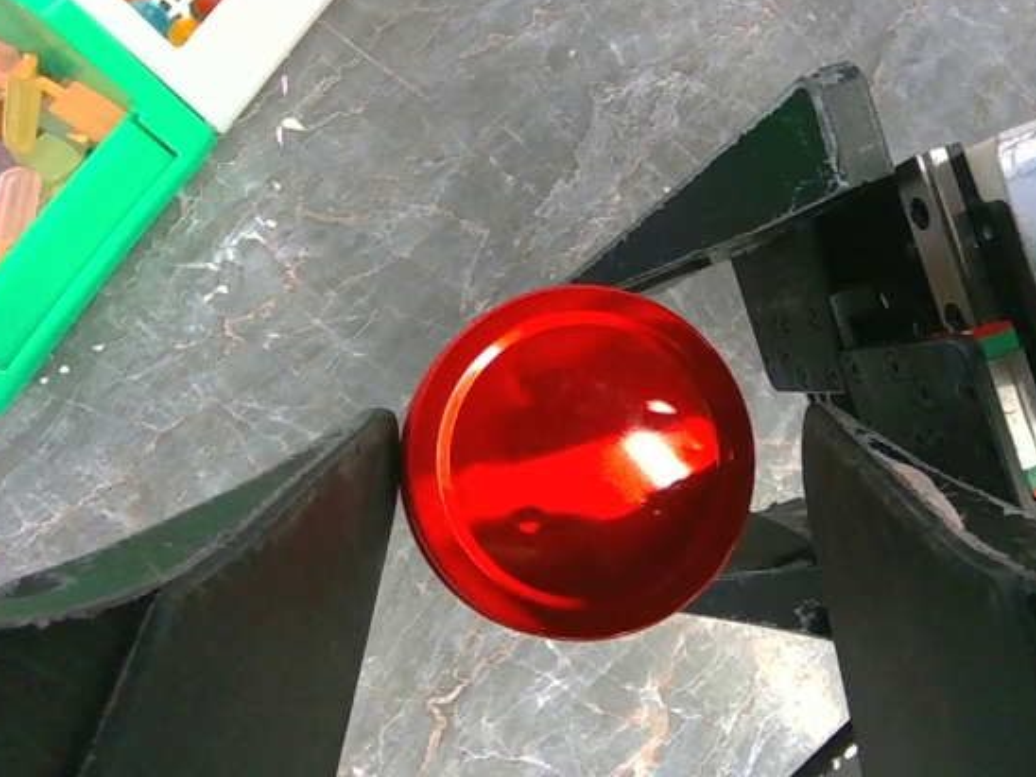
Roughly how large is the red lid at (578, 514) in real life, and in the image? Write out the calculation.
Physical size ≈ 6.0 cm
Edge pixels: (578, 286), (578, 638)
Size in the image = 638 - 286 = 352 px
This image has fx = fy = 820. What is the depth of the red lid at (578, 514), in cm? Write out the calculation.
Depth = focal length · physical size / size in the image = 820 · 6.0 / 352 = 14.0 cm
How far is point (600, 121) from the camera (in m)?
0.36
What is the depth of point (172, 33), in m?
0.29
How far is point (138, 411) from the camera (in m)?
0.30
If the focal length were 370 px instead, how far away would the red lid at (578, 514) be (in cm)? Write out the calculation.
Depth = focal length · physical size / size in the image = 370 · 6.0 / 352 = 6.3 cm
